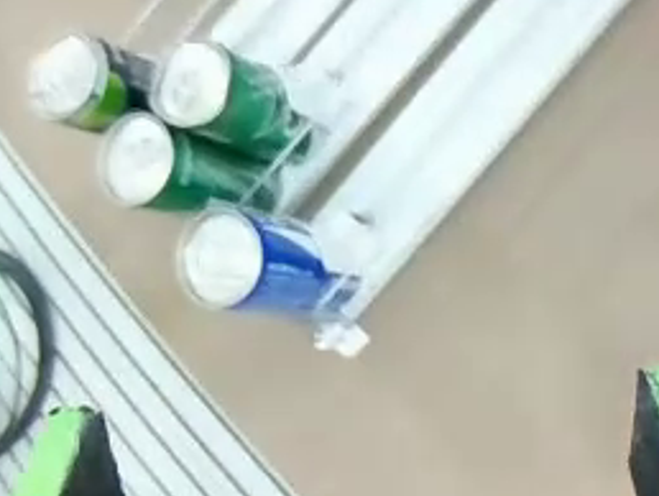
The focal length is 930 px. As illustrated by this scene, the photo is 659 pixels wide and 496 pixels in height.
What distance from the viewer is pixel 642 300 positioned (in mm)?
521

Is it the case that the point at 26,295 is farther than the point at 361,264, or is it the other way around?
the point at 26,295

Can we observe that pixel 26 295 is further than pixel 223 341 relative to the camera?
Yes

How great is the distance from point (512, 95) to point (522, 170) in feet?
0.151

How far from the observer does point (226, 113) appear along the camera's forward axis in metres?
0.493

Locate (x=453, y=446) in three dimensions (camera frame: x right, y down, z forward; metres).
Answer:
(0.074, 0.122, 0.562)

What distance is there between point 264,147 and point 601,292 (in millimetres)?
217

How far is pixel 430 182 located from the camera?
1.879 ft

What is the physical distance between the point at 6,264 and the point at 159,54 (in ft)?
1.099

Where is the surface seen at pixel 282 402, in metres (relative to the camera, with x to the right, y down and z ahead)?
(-0.032, 0.102, 0.613)

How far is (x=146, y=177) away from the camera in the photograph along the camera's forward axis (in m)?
0.501

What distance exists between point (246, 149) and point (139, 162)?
2.81 inches

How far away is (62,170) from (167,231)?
11.2 cm

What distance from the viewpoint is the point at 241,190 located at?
1.858 ft

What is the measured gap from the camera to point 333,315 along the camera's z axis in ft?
1.865

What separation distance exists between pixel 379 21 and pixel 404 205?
0.124m

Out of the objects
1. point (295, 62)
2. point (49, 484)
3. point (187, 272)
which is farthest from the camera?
point (295, 62)

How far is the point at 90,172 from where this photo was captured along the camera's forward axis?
691mm

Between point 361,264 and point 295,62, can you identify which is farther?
point 295,62

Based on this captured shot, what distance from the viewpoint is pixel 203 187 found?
530 mm

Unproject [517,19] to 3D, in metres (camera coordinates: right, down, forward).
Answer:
(0.116, -0.141, 0.558)

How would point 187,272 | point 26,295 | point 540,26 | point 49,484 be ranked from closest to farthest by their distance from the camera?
point 49,484 < point 187,272 < point 540,26 < point 26,295

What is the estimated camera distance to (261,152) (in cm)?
56.2
